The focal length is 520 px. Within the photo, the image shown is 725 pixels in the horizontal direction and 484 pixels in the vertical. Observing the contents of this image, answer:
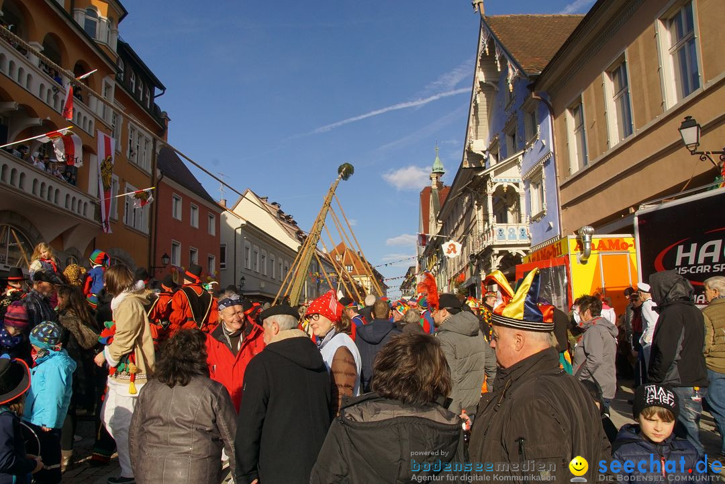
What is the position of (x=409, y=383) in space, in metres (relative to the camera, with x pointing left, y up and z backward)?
(-0.22, -0.66, -2.40)

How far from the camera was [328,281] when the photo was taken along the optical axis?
52.8ft

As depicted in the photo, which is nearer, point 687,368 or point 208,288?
point 687,368

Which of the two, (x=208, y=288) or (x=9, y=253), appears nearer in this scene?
(x=208, y=288)

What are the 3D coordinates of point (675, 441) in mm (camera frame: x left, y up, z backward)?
(-1919, -1219, -3166)

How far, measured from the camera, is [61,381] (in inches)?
180

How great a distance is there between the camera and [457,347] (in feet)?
16.9

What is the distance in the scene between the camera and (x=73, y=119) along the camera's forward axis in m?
15.3

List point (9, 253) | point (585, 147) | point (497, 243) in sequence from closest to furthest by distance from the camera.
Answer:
point (9, 253)
point (585, 147)
point (497, 243)

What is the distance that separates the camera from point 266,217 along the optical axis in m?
46.6

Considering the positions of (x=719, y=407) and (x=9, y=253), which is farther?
(x=9, y=253)

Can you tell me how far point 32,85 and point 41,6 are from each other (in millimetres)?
2290

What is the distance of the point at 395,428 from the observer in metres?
2.21

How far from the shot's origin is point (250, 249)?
35844 mm

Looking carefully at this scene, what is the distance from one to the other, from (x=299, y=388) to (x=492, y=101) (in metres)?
25.9

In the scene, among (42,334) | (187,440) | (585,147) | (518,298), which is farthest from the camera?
(585,147)

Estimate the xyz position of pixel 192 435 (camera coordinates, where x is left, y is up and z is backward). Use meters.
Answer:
(1.05, -1.19, -3.19)

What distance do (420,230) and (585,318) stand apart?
72469mm

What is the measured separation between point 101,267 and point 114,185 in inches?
514

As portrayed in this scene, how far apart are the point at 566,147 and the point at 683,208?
9.46 metres

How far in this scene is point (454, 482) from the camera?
226 cm

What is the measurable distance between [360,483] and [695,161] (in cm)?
1119

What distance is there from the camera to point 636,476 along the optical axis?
3.01 metres
